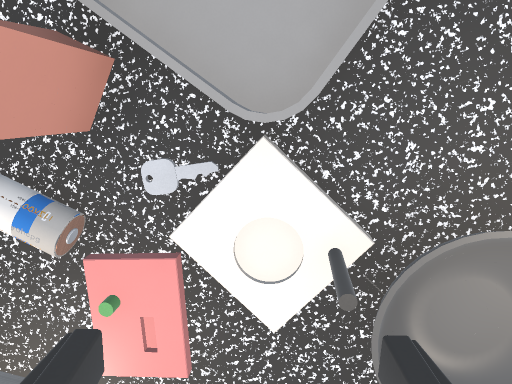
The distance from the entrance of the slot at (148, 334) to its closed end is 0.4 cm.
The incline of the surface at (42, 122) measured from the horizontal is 90 degrees.
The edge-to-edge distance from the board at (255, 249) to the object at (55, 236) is 4.9 cm.
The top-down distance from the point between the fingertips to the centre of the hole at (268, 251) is 0.7 cm.
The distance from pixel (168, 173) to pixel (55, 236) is 6.3 cm.
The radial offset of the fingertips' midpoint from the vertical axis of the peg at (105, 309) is 9.6 cm.
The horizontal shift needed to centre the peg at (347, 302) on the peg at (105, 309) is 12.5 cm.
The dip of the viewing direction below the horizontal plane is 77 degrees.
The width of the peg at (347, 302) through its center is 0.7 cm.
